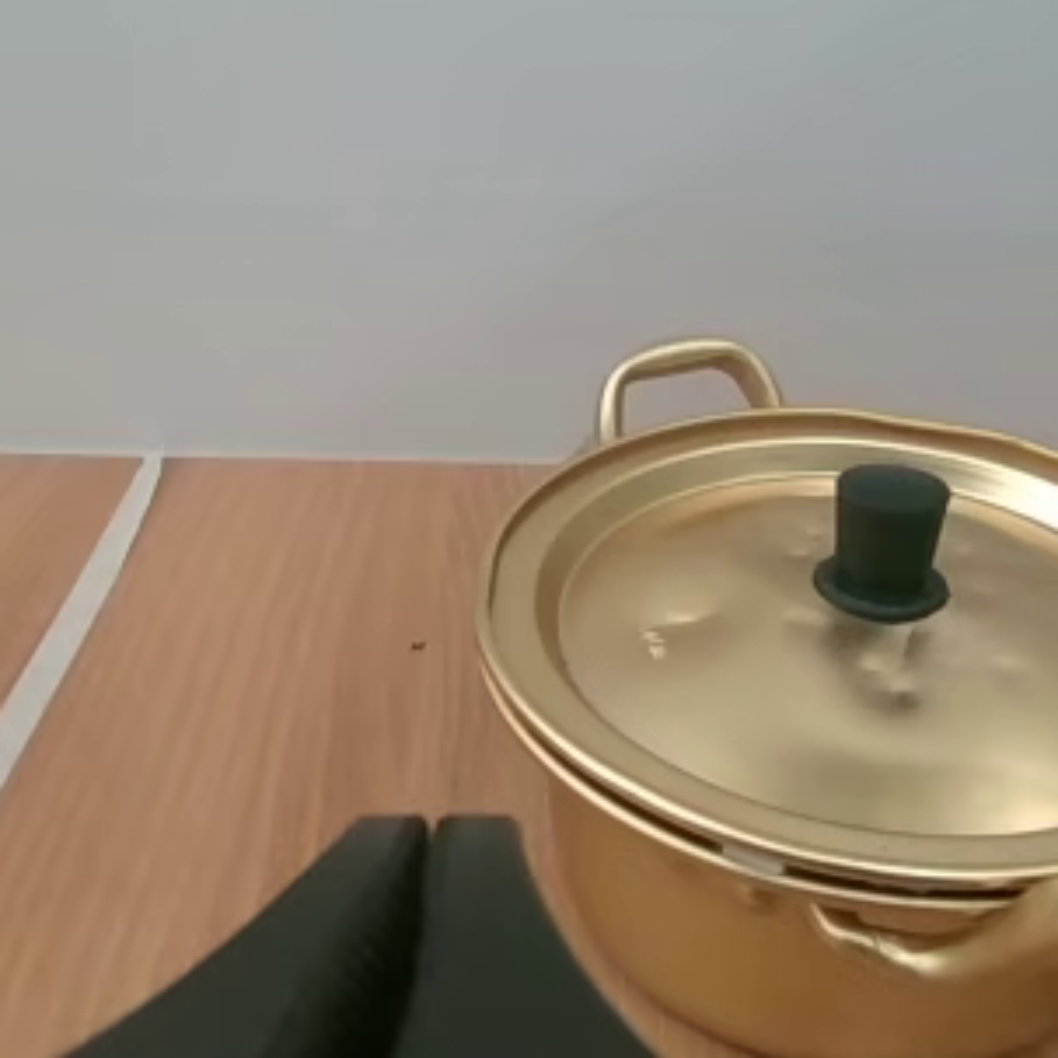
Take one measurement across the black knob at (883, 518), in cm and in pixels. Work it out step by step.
True span ≈ 3.3 cm
Endpoints: (880, 623), (885, 462)
Span in the image = √((885 − 880)² + (623 − 462)²) = 161 px
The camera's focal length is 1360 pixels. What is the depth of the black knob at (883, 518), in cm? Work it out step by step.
Distance from the camera = focal length × true span ÷ span in the image = 1360 × 3.3 ÷ 161 = 27.9 cm
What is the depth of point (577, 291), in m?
0.461
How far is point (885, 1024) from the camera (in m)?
0.252
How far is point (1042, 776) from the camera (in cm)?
24.1
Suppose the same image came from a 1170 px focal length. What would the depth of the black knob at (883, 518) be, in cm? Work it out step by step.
Distance from the camera = focal length × true span ÷ span in the image = 1170 × 3.3 ÷ 161 = 24.0 cm
